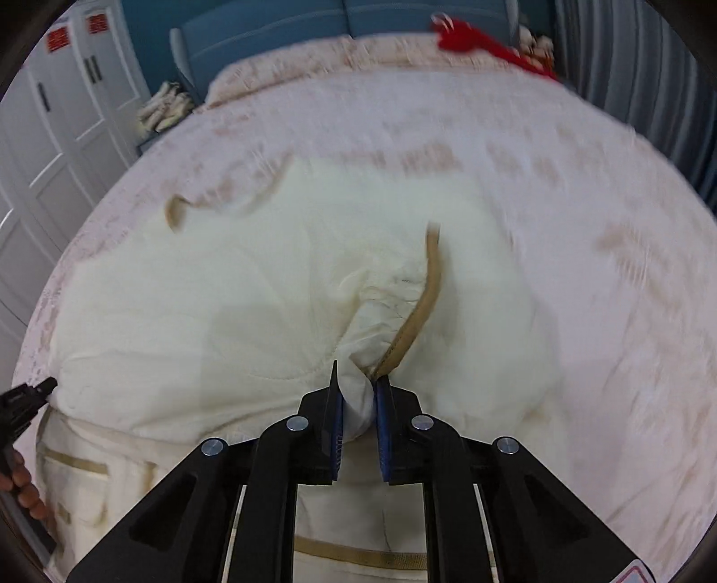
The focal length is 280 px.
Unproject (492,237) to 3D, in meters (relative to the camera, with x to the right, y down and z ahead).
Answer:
(0.118, -0.057, 0.223)

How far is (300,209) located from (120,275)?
0.281 m

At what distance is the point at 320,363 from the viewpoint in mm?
181

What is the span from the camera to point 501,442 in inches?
2.67

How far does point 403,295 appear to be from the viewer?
189 mm

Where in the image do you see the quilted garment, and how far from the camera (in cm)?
(251, 314), 21.5 cm

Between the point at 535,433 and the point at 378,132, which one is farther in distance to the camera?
the point at 378,132

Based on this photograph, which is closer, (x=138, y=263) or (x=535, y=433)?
(x=535, y=433)

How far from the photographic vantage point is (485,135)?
33.9cm

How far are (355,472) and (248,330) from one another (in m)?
0.136

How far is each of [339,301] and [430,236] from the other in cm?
9.6

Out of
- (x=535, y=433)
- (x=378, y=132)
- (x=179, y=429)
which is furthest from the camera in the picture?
(x=378, y=132)

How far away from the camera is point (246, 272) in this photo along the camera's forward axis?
0.787ft

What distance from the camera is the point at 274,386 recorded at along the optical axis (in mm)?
172

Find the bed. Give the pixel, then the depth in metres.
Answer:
(582, 189), 0.250 metres

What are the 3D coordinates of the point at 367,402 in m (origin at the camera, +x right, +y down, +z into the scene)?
(0.003, 0.043, 0.112)

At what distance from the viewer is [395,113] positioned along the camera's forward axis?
421 millimetres

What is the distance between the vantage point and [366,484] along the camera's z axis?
11.9 centimetres

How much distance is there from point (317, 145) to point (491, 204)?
0.270 metres
